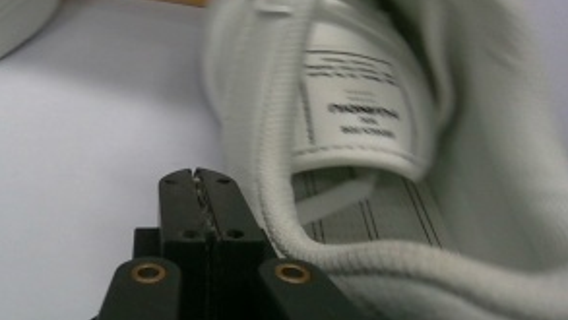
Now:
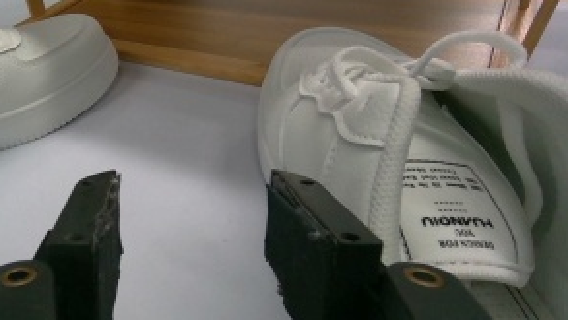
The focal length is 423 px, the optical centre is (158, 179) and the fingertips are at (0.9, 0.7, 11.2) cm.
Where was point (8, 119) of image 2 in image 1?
out of view
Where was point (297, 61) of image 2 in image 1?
out of view
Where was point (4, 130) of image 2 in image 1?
out of view
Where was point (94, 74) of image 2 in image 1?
out of view
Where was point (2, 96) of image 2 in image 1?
out of view
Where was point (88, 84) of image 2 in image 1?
[28, 9]
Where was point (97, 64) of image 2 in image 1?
out of view
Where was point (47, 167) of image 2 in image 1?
out of view
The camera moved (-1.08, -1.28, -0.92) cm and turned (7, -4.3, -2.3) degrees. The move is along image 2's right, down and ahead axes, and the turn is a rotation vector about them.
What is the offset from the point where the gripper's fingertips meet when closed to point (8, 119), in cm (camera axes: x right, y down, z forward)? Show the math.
In image 1: out of view, so can't triangulate
Depth: about 30.2 cm
Right of the camera = (x - centre x) * depth / focal length = (8 - 158) * 30.2 / 423 = -10.7 cm
Down from the camera = (y - centre y) * depth / focal length = (119 - 179) * 30.2 / 423 = -4.3 cm
From the fingertips = (right, down, depth) - fingertips = (-10.7, -4.3, 30.2) - (0.9, 0.7, 11.2) = (-11.6, -5.0, 19.0) cm
Between the fingers? no
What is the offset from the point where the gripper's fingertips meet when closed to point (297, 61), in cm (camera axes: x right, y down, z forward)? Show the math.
In image 1: out of view, so can't triangulate
Depth: about 23.1 cm
Right of the camera = (x - centre x) * depth / focal length = (297 - 158) * 23.1 / 423 = 7.6 cm
Down from the camera = (y - centre y) * depth / focal length = (61 - 179) * 23.1 / 423 = -6.4 cm
From the fingertips = (right, down, depth) - fingertips = (7.6, -6.4, 23.1) - (0.9, 0.7, 11.2) = (6.7, -7.1, 11.9) cm
Between the fingers? no
